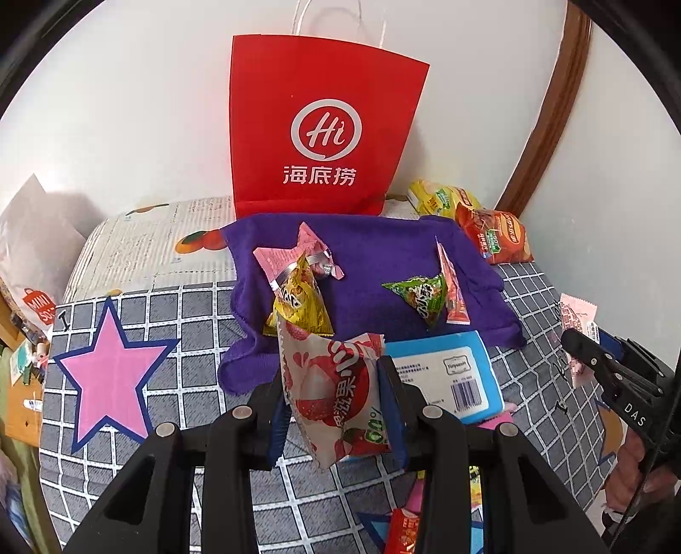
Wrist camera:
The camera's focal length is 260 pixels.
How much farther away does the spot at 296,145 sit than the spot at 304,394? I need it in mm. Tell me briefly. by 177 millimeters
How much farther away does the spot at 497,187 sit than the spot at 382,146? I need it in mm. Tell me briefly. by 281 millimeters
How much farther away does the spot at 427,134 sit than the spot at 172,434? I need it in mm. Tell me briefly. by 358 millimeters
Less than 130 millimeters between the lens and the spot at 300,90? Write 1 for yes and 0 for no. 0
